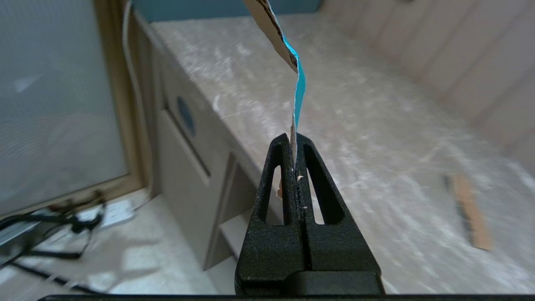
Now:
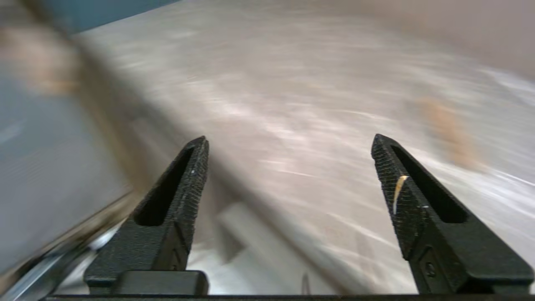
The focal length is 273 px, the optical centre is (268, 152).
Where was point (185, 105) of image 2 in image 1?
[235, 120]
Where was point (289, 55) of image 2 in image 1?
[332, 97]
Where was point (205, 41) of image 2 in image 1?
[259, 62]
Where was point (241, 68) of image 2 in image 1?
[289, 98]
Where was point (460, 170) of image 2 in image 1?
[470, 246]
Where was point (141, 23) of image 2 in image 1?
[203, 28]
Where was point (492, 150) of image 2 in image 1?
[499, 234]
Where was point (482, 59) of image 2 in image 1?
[498, 145]
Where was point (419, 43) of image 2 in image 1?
[445, 116]
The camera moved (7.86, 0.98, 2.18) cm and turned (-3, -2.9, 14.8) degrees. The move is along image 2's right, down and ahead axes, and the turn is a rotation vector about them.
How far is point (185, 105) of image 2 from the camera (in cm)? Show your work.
Match in image 1: (235, 120)
Lens distortion: small
Without the rotation = (235, 120) rotated by (3, 2.9, -14.8) degrees = (240, 114)
Disparity in x = 240 - 185 = 55 px
Pixels from centre = 240 - 268 = -28 px
Depth = (focal length · move right - pixels from centre · move ahead) / disparity = (273 · 7.86 - (-28) · 2.18) / 55 = (2145.78 - (-61.04)) / 55 = 2206.82 / 55 = 40.1 cm
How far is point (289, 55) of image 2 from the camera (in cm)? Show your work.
Match in image 1: (332, 97)
Lens distortion: small
Without the rotation = (332, 97) rotated by (3, 2.9, -14.8) degrees = (329, 65)
Disparity in x = 329 - 289 = 40 px
Pixels from centre = 329 - 268 = 61 px
Depth = (focal length · move right - pixels from centre · move ahead) / disparity = (273 · 7.86 - 61 · 2.18) / 40 = (2145.78 - 132.98) / 40 = 2012.8 / 40 = 50.3 cm
